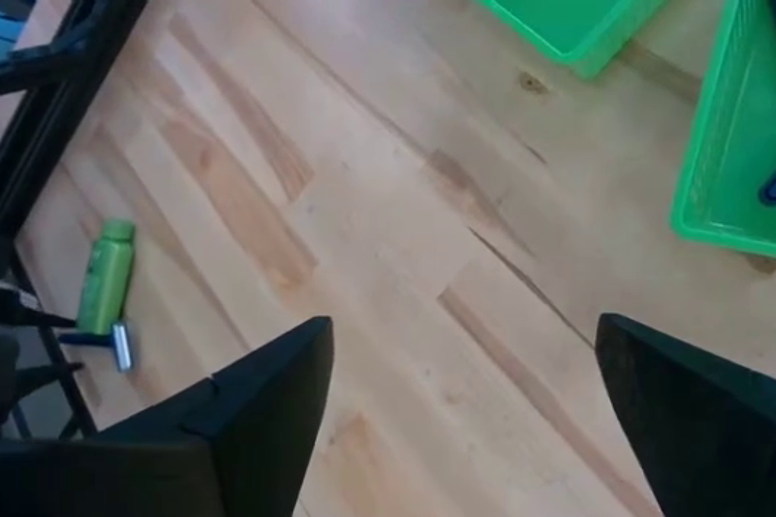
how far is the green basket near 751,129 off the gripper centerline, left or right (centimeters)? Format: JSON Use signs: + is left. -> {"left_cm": -13.5}
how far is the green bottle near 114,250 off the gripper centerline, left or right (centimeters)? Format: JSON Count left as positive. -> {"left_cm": 28.1}
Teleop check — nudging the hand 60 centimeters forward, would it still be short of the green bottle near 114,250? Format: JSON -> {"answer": false}
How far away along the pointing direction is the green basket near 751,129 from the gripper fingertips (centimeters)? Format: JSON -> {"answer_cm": 12.5}
